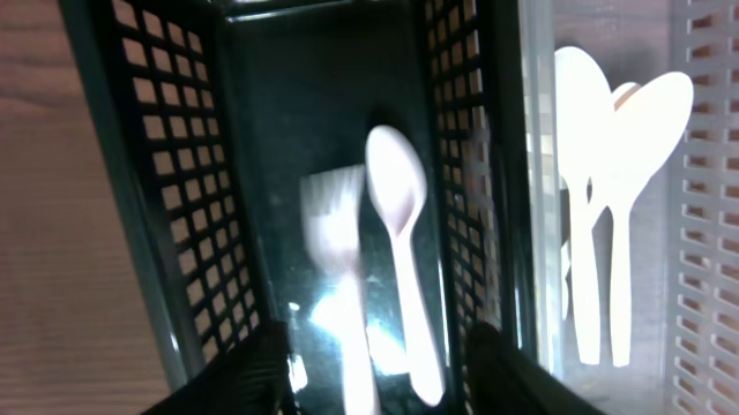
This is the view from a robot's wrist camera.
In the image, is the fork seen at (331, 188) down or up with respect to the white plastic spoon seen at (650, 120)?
Down
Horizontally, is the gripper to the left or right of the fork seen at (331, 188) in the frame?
Right
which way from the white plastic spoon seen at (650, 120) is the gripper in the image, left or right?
Left
